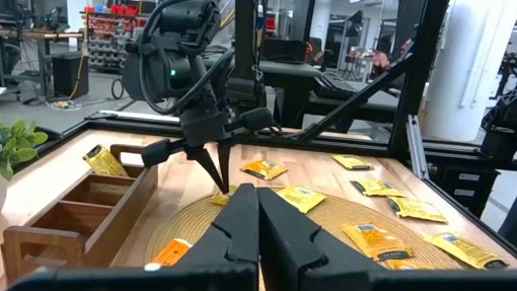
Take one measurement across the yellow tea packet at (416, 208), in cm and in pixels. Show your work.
Real span ~ 7.8 cm
Edge pixels: (391, 205), (439, 212)
Span in the image = sqrt((439 - 391)**2 + (212 - 205)**2) = 49 px
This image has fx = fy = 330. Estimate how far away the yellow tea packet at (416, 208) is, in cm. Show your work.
Depth = focal length * real span / span in the image = 330 * 7.8 / 49 = 52.5 cm
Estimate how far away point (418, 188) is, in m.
0.64
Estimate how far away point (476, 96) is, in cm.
305.4
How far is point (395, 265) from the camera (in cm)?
40.9
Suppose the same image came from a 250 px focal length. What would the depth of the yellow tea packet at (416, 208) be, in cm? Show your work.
Depth = focal length * real span / span in the image = 250 * 7.8 / 49 = 39.8 cm
